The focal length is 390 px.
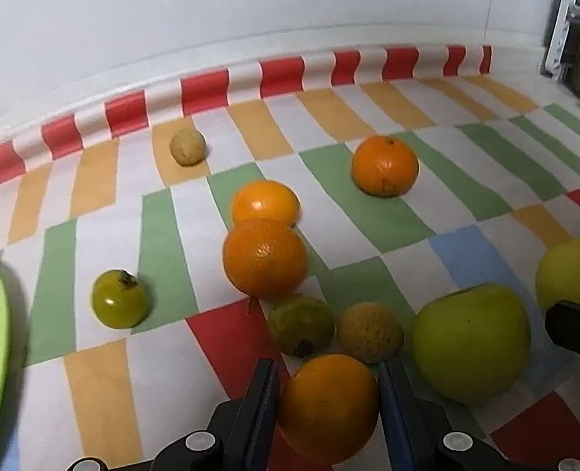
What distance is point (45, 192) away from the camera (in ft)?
0.91

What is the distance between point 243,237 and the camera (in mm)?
174

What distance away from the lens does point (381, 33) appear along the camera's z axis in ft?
1.23

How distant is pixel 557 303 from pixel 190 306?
0.17 meters

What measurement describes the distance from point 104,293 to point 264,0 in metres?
0.30

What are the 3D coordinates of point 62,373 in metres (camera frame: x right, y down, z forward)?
(-0.116, 0.065, 0.162)

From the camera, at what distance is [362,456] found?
130 millimetres

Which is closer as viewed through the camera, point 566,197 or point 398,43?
point 566,197

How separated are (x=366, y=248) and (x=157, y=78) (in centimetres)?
25.3

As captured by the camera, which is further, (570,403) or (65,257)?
(65,257)

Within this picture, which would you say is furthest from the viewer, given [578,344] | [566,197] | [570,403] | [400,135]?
[400,135]

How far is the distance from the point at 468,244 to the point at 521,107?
9.74 inches

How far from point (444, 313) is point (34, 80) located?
37.5cm

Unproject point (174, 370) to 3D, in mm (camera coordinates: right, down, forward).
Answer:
(-54, 60, 163)

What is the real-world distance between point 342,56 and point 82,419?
366mm

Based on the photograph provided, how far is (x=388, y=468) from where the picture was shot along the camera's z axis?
125 mm

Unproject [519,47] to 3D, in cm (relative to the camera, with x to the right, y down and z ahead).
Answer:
(30.8, -27.2, 42.4)

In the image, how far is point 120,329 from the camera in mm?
177

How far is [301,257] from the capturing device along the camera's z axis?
178mm

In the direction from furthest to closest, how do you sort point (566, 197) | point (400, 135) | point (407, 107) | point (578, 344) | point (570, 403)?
1. point (407, 107)
2. point (400, 135)
3. point (566, 197)
4. point (570, 403)
5. point (578, 344)

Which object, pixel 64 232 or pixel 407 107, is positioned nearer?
pixel 64 232

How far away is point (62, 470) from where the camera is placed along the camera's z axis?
125mm

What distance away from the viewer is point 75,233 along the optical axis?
237 millimetres
